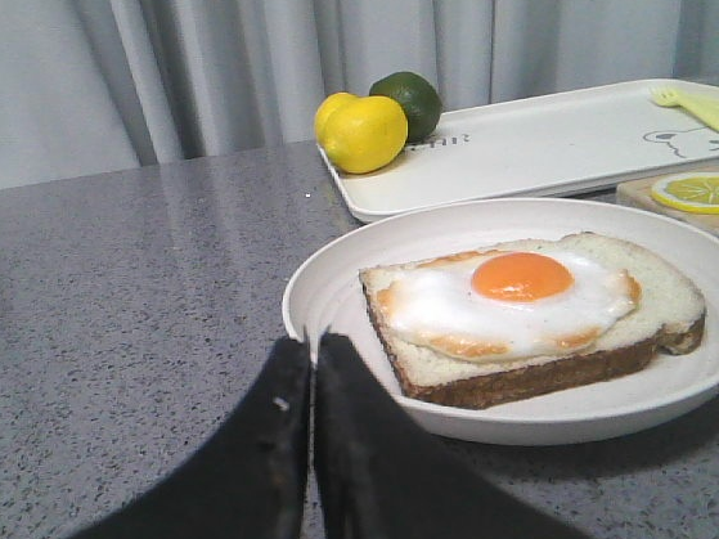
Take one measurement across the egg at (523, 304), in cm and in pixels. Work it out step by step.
Real span ≈ 10.4 cm
Opposite edges: (381, 311), (638, 300)
Span in pixels = √((638 − 381)² + (311 − 300)²) = 257 px
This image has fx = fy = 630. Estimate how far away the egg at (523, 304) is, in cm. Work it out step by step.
Distance from the camera = focal length × real span / span in pixels = 630 × 10.4 / 257 = 25.5 cm
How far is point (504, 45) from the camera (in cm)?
71.1
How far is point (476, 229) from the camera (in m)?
0.370
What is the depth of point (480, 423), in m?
0.205
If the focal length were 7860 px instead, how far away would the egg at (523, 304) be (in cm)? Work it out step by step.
Distance from the camera = focal length × real span / span in pixels = 7860 × 10.4 / 257 = 318.1 cm
